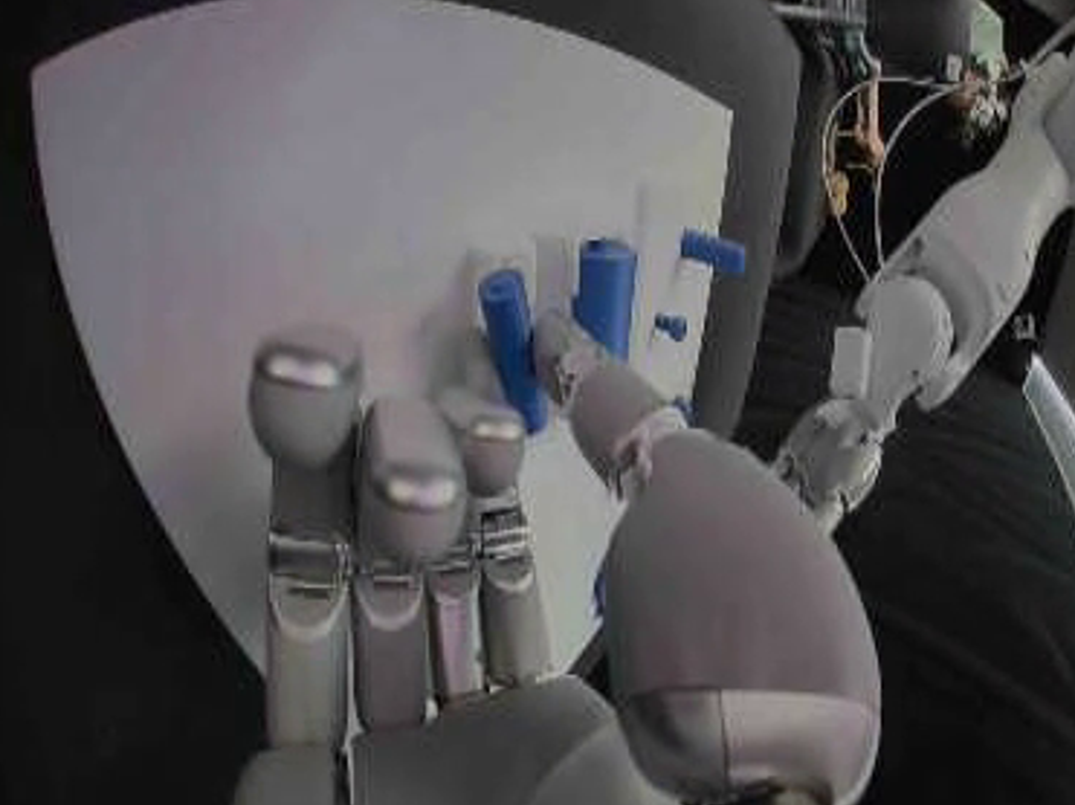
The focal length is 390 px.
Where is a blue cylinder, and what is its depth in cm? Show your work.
Location: (604, 296)
Edges: (578, 294), (633, 301)
Span in pixels = √((633 - 578)² + (301 - 294)²) = 55 px
Real span ≈ 2.2 cm
Depth = focal length × real span / span in pixels = 390 × 2.2 / 55 = 15.6 cm
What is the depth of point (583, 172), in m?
0.151
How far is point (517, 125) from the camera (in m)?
0.118
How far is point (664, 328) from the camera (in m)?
0.223
